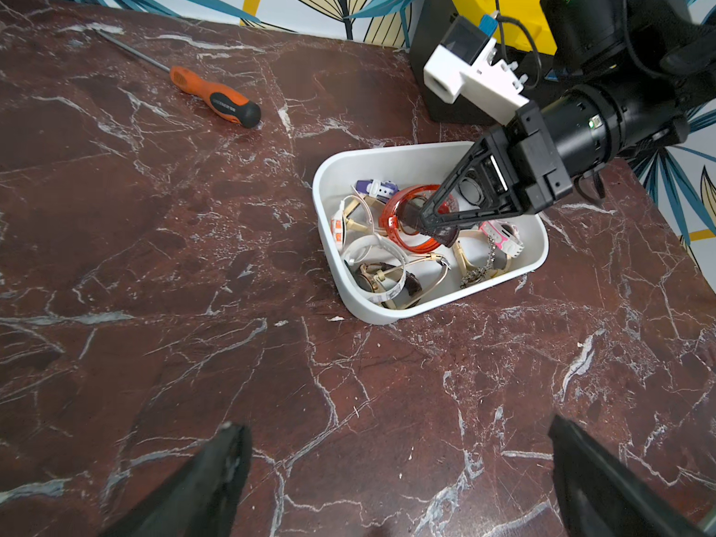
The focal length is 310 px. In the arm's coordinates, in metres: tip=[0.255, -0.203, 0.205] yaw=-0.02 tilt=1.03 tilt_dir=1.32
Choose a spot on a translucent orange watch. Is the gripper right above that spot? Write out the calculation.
Translucent orange watch: at (392, 215)
Spot straight below the gripper: (313, 443)
Gap right in the picture: about 0.043 m
Gap up in the picture: about 0.181 m
Picture right, in the arm's axes = (cos(yaw), sin(yaw)) = (cos(-0.02), sin(-0.02)) = (1.000, -0.020)
Picture up, in the arm's axes = (-sin(yaw), cos(yaw)) = (0.020, 1.000)
Move = gap right * picture right + gap up * picture up = 0.043 * (1.000, -0.020) + 0.181 * (0.020, 1.000) = (0.047, 0.180) m
Target = tip + move = (0.255, -0.203) + (0.047, 0.180) = (0.302, -0.023) m
Distance to move = sqrt(0.047^2 + 0.180^2) = 0.186 m
Lined up (within 0.02 m)? 0.186 >= 0.02, so no
